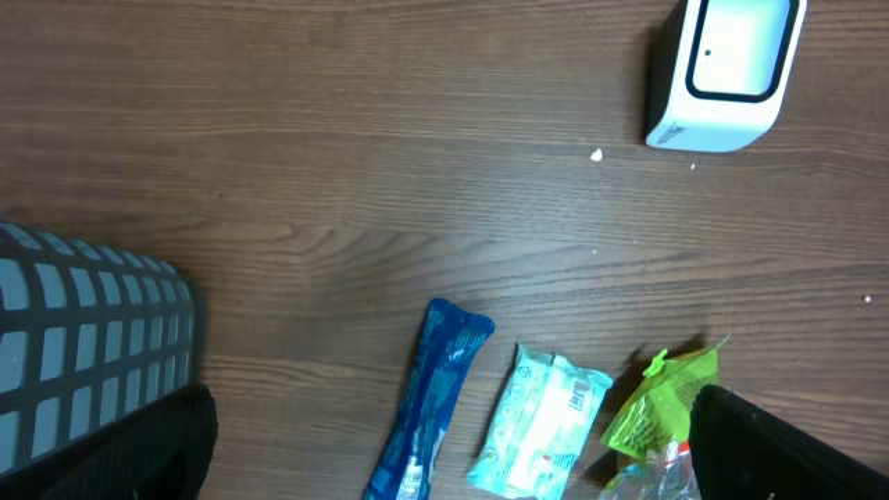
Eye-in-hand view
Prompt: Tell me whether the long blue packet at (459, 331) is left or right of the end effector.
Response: That's right.

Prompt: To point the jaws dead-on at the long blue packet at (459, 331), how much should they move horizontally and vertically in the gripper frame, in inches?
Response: The gripper should go 0.4in right and 6.1in down.

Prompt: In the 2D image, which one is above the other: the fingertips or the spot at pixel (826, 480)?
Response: The fingertips appear above the spot at pixel (826, 480) in the 2D image.

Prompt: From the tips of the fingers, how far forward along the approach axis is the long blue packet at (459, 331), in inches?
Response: Something like 9.4in.

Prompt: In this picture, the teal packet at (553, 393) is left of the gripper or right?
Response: Right, I think.

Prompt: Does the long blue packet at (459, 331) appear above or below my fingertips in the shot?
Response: The long blue packet at (459, 331) appears above the fingertips in the shot.

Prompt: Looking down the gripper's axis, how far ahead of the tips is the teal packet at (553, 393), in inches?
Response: 8.4in.

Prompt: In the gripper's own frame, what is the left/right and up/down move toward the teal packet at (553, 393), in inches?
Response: It's 3.5in right and 7.8in down.

